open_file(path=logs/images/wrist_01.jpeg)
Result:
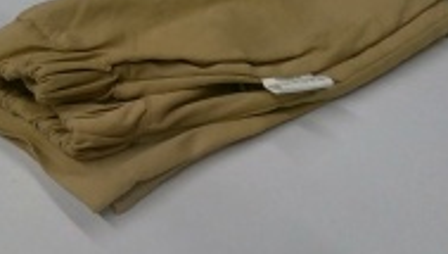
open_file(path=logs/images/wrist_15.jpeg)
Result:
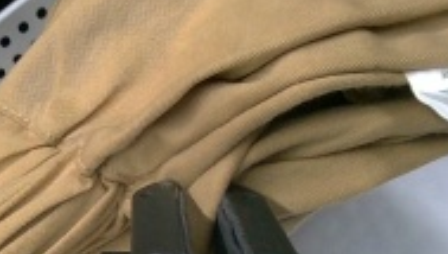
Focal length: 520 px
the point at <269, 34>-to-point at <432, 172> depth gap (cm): 20.2
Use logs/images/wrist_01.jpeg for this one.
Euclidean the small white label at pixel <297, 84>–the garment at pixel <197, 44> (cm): 5.5
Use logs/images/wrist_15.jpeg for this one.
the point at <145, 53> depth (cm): 10.1
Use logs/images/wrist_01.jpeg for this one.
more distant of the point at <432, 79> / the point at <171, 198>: point at <432, 79>
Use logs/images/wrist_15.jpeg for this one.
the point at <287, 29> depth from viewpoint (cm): 9.2
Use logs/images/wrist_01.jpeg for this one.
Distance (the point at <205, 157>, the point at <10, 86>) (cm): 10.4
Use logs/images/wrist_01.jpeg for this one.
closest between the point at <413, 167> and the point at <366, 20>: point at <413, 167>
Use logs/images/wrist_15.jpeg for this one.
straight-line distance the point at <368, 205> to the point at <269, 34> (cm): 21.6
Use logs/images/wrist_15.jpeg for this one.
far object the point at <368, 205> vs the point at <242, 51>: point at <368, 205>
